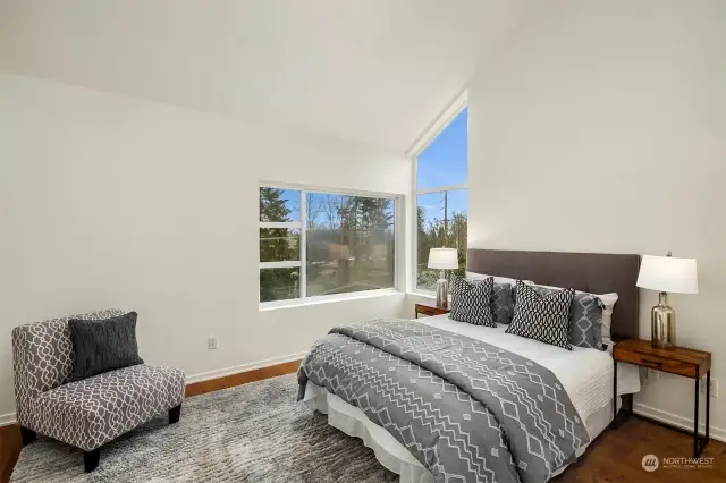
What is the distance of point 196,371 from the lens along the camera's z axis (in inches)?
140

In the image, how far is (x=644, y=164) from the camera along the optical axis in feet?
9.61

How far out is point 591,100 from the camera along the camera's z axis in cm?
324

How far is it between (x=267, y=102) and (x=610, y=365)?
11.8 feet

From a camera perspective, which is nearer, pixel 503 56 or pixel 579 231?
pixel 579 231

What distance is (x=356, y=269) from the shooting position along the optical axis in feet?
16.1

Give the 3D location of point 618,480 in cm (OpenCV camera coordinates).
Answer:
(146, 136, 216)

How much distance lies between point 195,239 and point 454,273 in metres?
2.92

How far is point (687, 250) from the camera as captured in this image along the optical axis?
2713mm

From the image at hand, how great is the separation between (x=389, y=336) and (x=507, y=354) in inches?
31.5

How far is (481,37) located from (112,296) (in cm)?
411

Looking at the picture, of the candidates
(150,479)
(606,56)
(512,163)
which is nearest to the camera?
(150,479)

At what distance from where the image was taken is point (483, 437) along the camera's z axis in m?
1.72

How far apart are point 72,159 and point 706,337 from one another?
4882 mm

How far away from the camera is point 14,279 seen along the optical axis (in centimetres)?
277

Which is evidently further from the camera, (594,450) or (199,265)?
(199,265)

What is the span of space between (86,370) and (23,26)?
230cm

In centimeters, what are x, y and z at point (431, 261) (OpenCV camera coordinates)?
(77, 22, 425)

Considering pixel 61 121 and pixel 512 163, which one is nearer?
pixel 61 121

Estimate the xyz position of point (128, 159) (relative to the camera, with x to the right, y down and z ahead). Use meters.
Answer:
(-1.97, -0.69, 3.18)

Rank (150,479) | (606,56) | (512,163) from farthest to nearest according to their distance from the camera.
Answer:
(512,163), (606,56), (150,479)

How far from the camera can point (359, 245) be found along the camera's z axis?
4.91m

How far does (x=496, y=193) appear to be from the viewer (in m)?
4.02
